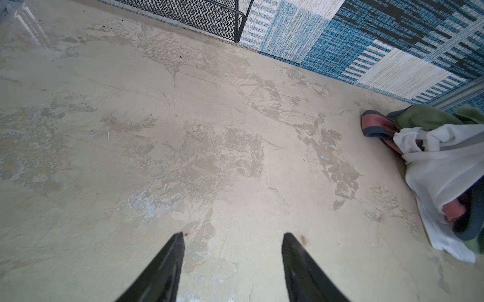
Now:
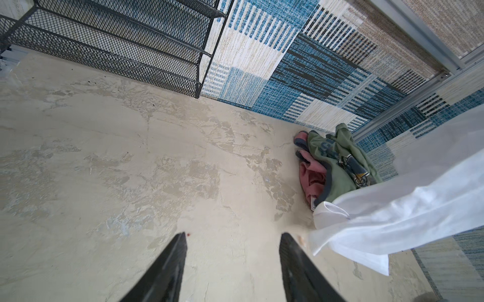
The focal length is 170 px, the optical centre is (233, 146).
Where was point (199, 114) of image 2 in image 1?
[236, 69]
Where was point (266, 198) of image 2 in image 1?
[322, 180]
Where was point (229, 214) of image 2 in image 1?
[276, 198]
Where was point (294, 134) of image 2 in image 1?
[356, 99]
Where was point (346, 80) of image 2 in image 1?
[455, 14]
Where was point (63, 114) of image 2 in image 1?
[75, 66]
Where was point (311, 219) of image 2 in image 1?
[381, 210]
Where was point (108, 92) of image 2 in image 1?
[126, 40]
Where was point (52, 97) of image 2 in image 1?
[62, 44]
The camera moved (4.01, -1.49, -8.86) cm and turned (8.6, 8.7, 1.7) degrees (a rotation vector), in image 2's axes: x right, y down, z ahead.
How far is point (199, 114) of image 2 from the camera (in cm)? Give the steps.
In image 1: (236, 69)
Lens distortion: small, but non-square pixels can throw off triangulation
Depth ≈ 47.7 cm
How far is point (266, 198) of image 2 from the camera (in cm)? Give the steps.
In image 1: (322, 180)
Lens distortion: small
Corrected for the turn = (322, 180) rotated by (-8.6, -8.7, -1.7) degrees = (295, 202)
Disparity in x = 295 - 266 = 29 px
Pixels from centre = 295 - 233 = 62 px
Depth = (focal length × move right - pixels from centre × move ahead) / disparity = (170 × 4.01 - 62 × (-8.86)) / 29 = (681.7 - (-549.32)) / 29 = 1231.02 / 29 = 42.4 cm
